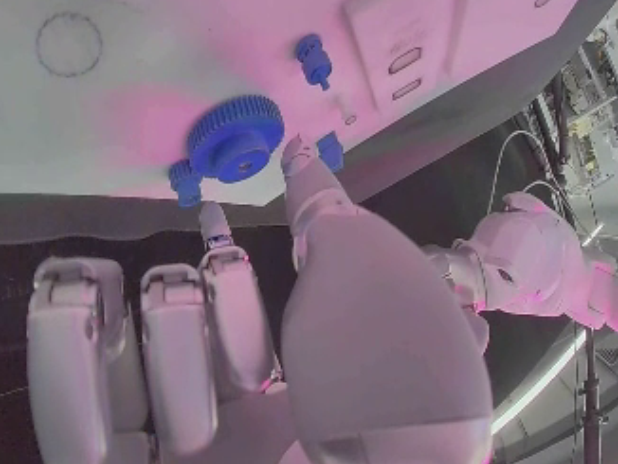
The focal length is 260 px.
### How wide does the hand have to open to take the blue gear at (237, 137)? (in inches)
I'd put it at 2.2 in.

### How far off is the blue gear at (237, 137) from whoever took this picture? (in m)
Approximately 0.136 m.

